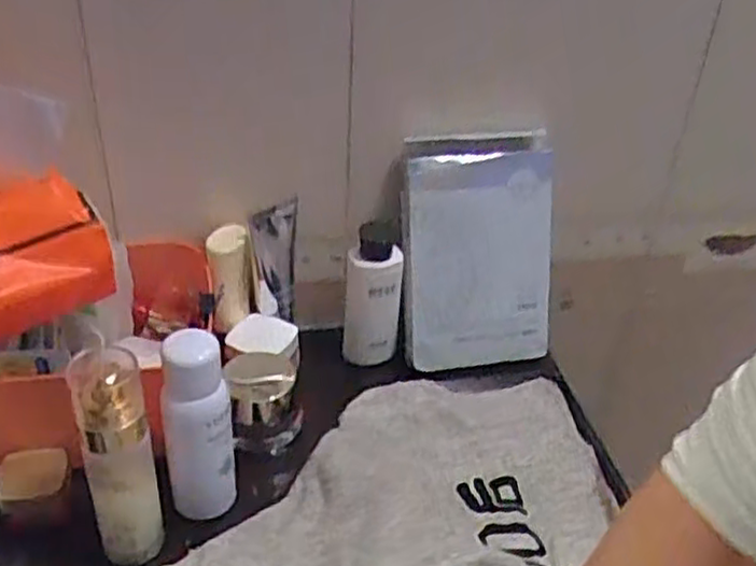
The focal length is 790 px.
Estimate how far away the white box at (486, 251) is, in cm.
66.8
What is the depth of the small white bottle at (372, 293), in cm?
66.7
